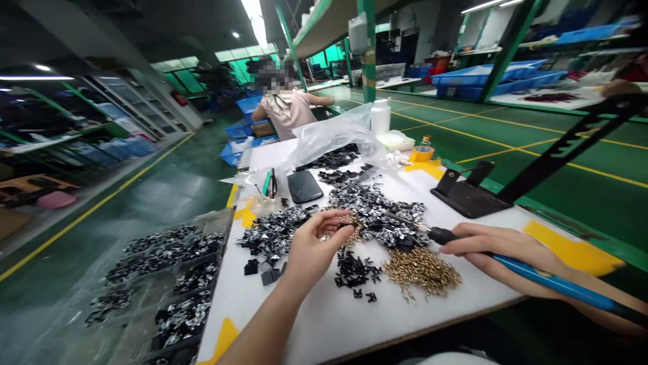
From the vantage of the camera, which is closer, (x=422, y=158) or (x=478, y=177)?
(x=478, y=177)

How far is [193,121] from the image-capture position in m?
4.230

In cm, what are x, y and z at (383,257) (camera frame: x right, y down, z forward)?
(9.0, 16.9, 27.1)

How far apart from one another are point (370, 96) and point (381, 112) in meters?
0.208

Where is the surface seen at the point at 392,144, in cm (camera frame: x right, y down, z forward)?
(20.9, -17.0, 54.5)

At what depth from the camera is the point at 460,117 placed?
0.739 meters

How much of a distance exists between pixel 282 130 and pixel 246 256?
4.028 feet

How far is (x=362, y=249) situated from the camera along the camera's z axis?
0.940 feet

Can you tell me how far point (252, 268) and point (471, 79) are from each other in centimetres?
142.7

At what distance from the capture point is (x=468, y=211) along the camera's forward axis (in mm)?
319

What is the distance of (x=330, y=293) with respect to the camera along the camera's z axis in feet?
0.793

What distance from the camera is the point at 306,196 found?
1.680 ft

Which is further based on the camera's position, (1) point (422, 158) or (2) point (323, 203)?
(1) point (422, 158)

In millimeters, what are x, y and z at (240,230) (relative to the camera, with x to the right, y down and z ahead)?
(-203, 143, 363)

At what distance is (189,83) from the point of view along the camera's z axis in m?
6.969

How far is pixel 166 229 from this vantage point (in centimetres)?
58.6

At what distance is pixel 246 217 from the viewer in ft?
1.333

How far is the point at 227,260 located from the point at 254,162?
50.0cm

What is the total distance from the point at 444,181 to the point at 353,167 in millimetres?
252

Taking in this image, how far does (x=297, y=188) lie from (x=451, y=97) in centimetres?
121.4
